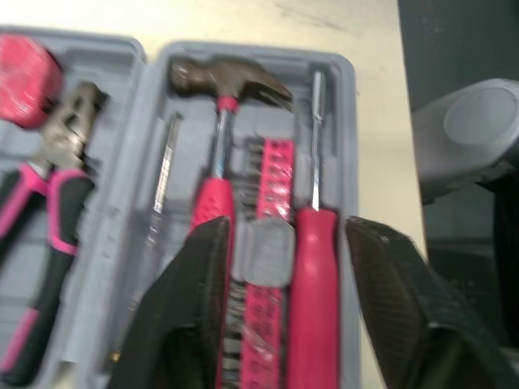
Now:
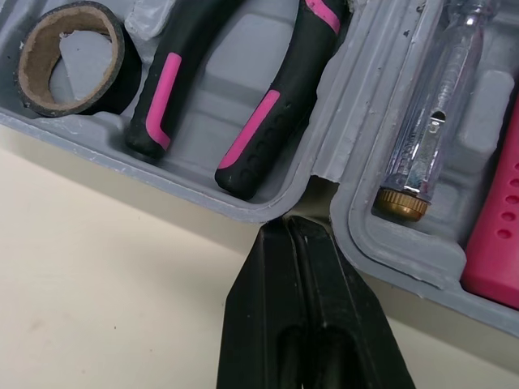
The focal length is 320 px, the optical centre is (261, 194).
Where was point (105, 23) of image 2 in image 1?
out of view
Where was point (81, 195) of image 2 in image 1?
out of view
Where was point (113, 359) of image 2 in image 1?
out of view
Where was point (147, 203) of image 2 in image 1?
out of view
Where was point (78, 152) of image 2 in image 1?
out of view
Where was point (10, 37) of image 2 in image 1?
out of view
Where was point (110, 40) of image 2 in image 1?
out of view
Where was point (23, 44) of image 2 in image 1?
out of view
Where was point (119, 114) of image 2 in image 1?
out of view
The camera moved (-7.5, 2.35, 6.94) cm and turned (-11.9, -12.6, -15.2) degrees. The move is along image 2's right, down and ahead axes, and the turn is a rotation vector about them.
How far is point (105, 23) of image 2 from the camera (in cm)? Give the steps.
In image 1: out of view, so can't triangulate
Depth ≈ 11.3 cm
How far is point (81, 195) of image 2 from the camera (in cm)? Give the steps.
In image 1: out of view, so can't triangulate
Depth ≈ 11.9 cm
